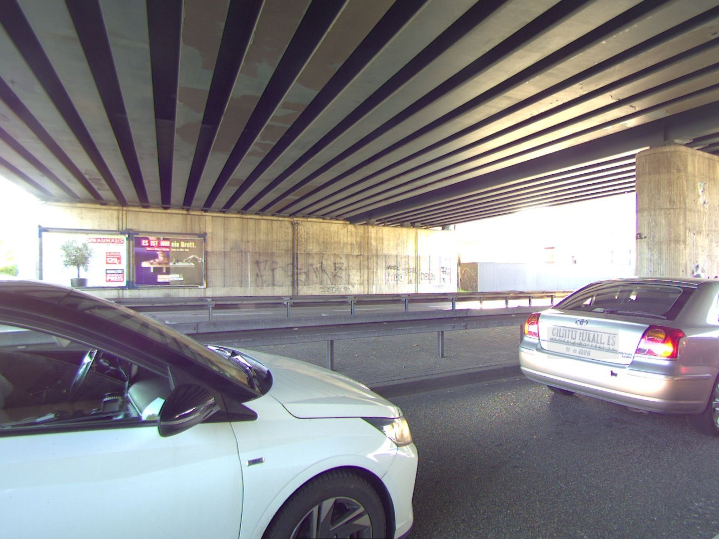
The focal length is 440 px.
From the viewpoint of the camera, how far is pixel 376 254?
3081cm

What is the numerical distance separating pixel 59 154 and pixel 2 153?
2485 mm

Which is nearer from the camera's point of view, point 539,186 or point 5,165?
point 5,165

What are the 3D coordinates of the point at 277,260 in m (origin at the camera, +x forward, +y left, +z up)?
(26.94, 5.01, 0.51)

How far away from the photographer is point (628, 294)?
4670mm

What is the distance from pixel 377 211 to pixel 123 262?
15.8 m

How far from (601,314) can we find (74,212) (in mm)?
23674

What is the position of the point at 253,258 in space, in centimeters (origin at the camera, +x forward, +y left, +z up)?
(2613, 632, 64)

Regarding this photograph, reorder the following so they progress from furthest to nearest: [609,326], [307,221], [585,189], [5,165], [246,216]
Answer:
[307,221] > [246,216] > [585,189] > [5,165] > [609,326]

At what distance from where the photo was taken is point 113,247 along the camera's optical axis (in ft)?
72.6

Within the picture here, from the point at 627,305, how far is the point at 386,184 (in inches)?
617

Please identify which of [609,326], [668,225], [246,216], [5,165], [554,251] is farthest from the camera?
[554,251]

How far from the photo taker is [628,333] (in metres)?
4.16

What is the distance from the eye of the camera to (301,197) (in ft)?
74.8

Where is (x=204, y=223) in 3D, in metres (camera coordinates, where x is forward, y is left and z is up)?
(24.69, 8.73, 2.49)

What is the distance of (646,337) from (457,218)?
29954mm

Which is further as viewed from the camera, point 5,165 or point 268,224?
point 268,224

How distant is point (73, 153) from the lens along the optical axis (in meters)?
13.9

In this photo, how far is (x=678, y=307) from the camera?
171 inches

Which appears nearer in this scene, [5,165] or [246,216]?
[5,165]

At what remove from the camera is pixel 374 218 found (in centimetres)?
3239

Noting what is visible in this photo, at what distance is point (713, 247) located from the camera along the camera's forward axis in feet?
44.4

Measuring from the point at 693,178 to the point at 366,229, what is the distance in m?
19.7
